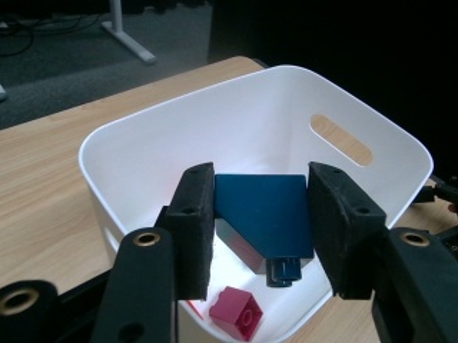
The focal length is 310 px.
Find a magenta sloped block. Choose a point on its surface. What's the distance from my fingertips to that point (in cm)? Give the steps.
Where the fingertips would meet: pixel (257, 192), depth ≈ 11.4 cm
Magenta sloped block: pixel (235, 312), depth ≈ 26.7 cm
Forward = object depth - fingertip depth = 26.7 - 11.4 = 15.3 cm
Right of the fingertips ≈ -0.6 cm
Down from the fingertips ≈ 11.4 cm
Distance = sqrt(forward^2 + right^2 + down^2) = sqrt(15.3^2 + (-0.6)^2 + 11.4^2) = 19.1 cm
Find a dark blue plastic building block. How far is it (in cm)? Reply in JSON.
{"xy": [261, 202], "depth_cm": 11.1}
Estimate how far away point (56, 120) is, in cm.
41.4
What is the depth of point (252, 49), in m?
1.28
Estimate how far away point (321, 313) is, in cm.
31.3
